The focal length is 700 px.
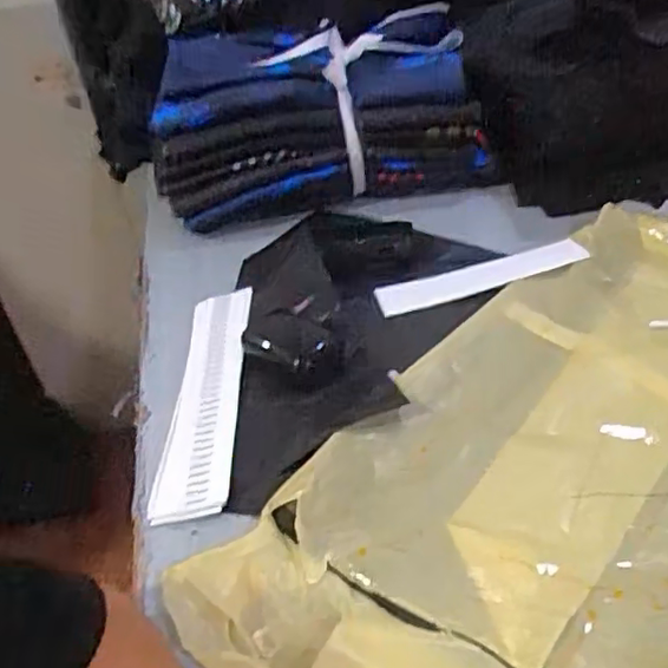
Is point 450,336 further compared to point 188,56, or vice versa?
point 188,56

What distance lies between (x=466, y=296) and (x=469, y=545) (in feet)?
0.880

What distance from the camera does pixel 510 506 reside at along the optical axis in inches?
16.64

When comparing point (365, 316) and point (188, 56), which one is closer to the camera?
point (365, 316)

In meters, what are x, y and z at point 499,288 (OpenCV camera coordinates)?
(0.148, -0.040, 0.608)

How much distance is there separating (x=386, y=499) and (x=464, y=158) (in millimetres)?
432

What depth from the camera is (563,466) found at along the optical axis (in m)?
0.444

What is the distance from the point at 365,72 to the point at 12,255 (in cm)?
92.3

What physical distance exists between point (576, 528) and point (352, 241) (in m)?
0.383

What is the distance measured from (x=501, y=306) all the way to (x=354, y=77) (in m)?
0.318

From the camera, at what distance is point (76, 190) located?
1.292m

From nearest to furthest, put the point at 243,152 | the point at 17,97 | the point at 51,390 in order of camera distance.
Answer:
the point at 243,152, the point at 17,97, the point at 51,390

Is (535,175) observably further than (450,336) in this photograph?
Yes

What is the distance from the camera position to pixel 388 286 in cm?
63.7

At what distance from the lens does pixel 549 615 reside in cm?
35.7

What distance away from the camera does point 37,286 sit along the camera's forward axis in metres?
1.433

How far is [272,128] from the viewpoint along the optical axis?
2.346ft

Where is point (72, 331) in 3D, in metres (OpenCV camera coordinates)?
(-0.503, -0.004, 1.465)

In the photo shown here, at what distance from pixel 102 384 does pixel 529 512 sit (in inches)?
49.17

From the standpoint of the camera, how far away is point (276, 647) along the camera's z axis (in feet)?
1.220

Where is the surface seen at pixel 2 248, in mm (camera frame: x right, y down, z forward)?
(-606, -158, 1416)

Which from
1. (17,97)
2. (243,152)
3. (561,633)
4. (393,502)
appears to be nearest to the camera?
(561,633)

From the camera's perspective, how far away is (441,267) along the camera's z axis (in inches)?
25.68
